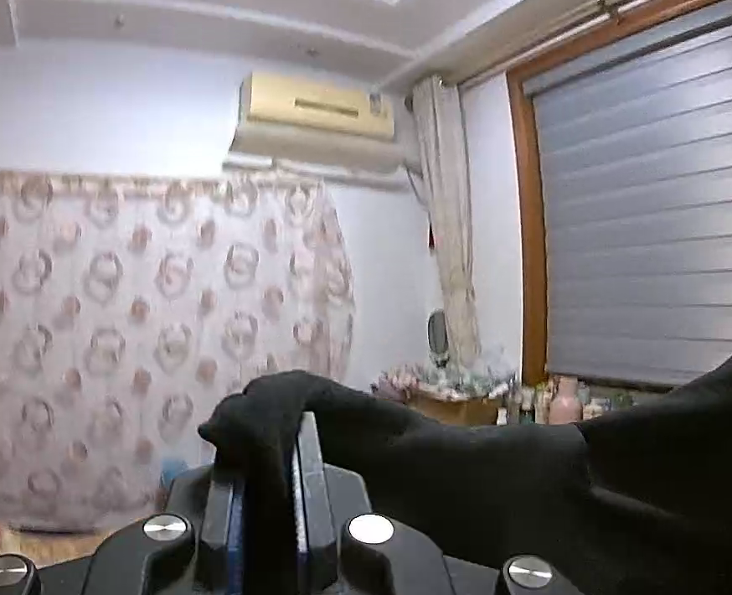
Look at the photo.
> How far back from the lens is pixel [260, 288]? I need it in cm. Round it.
about 222 centimeters
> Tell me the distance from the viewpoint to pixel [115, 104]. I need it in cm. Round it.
about 192 centimeters
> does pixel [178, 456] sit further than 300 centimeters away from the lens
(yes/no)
no
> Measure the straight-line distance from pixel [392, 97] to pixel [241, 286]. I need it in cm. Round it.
about 126 centimeters
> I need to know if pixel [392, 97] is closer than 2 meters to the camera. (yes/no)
no
